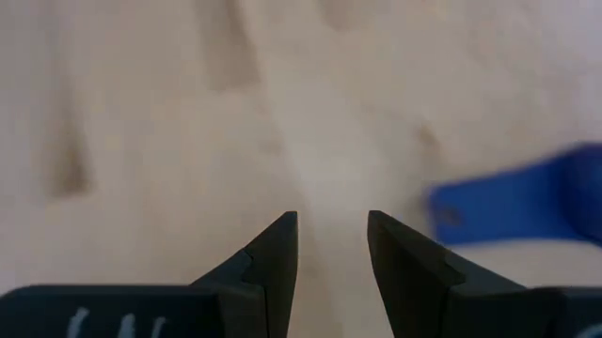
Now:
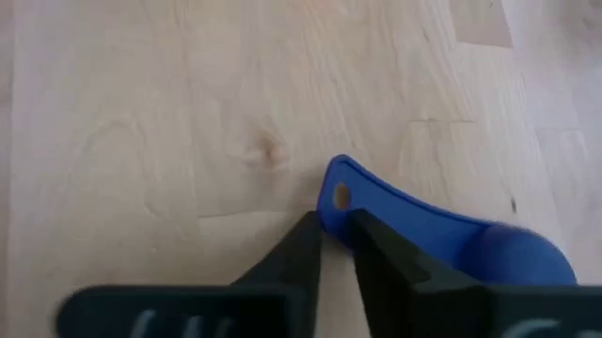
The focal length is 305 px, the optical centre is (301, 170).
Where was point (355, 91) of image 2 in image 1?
[472, 94]
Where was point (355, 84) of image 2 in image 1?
[470, 89]
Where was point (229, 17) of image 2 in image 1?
[377, 70]
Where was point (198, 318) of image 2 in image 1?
on the gripper
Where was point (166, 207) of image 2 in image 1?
[376, 196]
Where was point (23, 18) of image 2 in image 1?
[279, 109]
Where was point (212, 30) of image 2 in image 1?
[369, 82]
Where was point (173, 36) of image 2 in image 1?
[350, 93]
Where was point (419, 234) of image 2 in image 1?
[548, 186]
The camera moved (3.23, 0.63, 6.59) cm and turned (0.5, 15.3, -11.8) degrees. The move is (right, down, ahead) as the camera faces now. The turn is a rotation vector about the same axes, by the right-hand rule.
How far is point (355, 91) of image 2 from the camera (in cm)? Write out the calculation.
In image 1: (472, 94)
Lens distortion: small
Without the rotation = (472, 94) rotated by (-0.5, -15.3, 11.8) degrees = (387, 130)
Shift in y = 130 − 91 = 39 px
Pixels from centre = 130 − 170 = -40 px
Depth = (focal length × move down − pixels from centre × move ahead) ÷ shift = (305 × 0.63 − (-40) × 6.59) ÷ 39 = (192.15 − (-263.6)) ÷ 39 = 455.75 ÷ 39 = 11.7 cm
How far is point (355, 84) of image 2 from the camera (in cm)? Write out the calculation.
In image 1: (470, 89)
Lens distortion: small
Without the rotation = (470, 89) rotated by (-0.5, -15.3, 11.8) degrees = (386, 125)
Shift in y = 125 − 84 = 41 px
Pixels from centre = 125 − 170 = -45 px
Depth = (focal length × move down − pixels from centre × move ahead) ÷ shift = (305 × 0.63 − (-45) × 6.59) ÷ 41 = (192.15 − (-296.55)) ÷ 41 = 488.7 ÷ 41 = 11.9 cm
